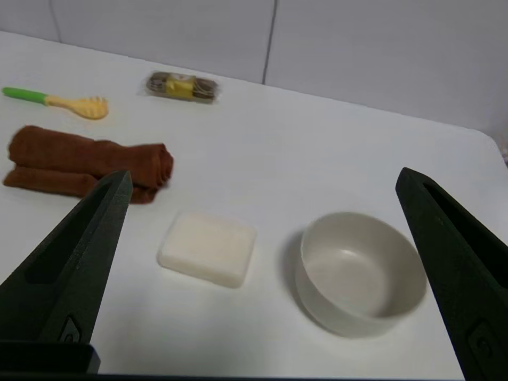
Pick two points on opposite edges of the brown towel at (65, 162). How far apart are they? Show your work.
True size ≈ 18.3 cm
Edges: (9, 154), (169, 177)
Size in pixels = √((169 - 9)² + (177 - 154)²) = 162 px
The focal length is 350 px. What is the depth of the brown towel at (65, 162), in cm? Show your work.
Depth = focal length × true size / size in pixels = 350 × 18.3 / 162 = 39.5 cm
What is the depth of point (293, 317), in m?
0.328
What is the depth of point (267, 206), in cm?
42.9
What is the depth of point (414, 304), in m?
0.290
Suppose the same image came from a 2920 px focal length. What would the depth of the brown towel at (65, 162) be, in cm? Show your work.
Depth = focal length × true size / size in pixels = 2920 × 18.3 / 162 = 329.9 cm
